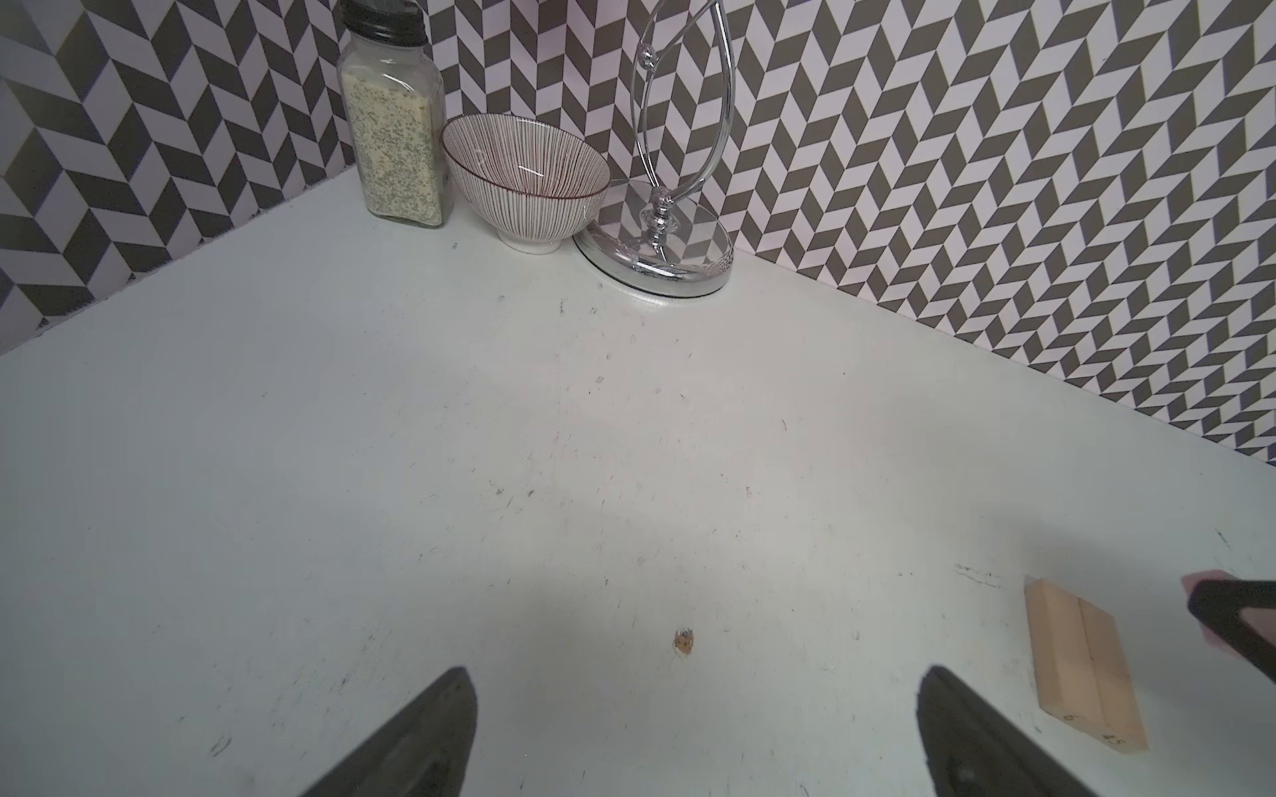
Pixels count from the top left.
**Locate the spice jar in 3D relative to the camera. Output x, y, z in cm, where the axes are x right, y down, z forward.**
(-17.8, -19.9, 26.9)

